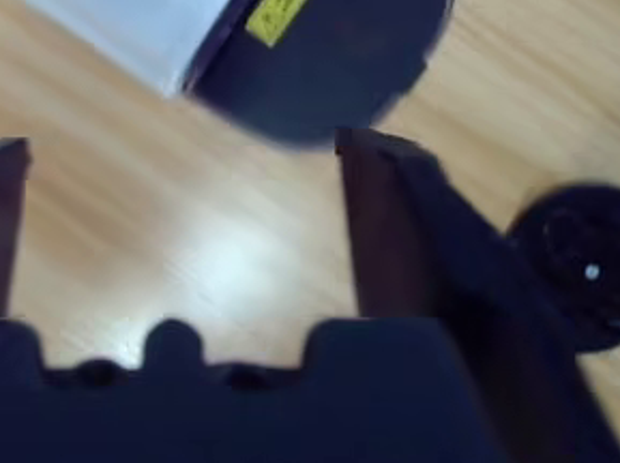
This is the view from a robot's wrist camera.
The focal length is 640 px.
Q1. Can you measure pixel (466, 170) to pixel (121, 269)? Measure in millimetres. Leave out the unit.
A1. 230

Q2. Would you say pixel (466, 170) sits under 300 mm away from the camera?
A2. Nope.

Q3. What distance separates pixel (151, 288) from the camera? Measure in millimetres. Leave out the unit.
A3. 406

Q4. the depth at pixel (378, 7)? Measure in millimetres. Leave out the unit.
A4. 236

